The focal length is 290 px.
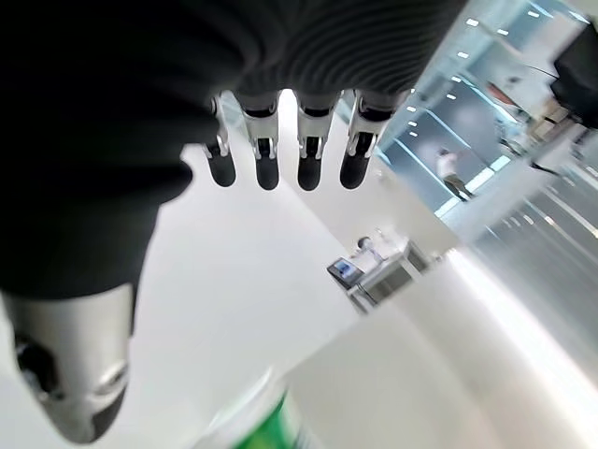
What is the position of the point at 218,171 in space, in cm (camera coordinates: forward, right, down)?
(18.6, -4.2, -4.2)

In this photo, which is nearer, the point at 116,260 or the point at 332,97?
the point at 116,260

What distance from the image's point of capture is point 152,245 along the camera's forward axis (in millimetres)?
666

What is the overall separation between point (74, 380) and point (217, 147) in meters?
0.131

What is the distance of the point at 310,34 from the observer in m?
0.063

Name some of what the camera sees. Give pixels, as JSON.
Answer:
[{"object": "green can", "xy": [251, 423]}]

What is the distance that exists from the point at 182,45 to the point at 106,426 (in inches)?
3.15

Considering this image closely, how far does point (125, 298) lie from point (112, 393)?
0.072ft

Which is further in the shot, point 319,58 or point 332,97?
point 332,97

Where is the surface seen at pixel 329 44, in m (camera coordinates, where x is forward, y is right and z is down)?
(0.066, 0.010, -0.043)

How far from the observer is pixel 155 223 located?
0.195 feet

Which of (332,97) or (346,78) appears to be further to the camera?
(332,97)

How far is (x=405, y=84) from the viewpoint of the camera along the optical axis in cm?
8.1

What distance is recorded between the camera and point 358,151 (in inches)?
6.24

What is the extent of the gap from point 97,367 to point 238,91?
0.076 metres

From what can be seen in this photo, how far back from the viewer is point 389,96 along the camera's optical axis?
0.292ft

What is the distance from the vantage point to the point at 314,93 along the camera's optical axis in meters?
0.083

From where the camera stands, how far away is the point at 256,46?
5.5 cm
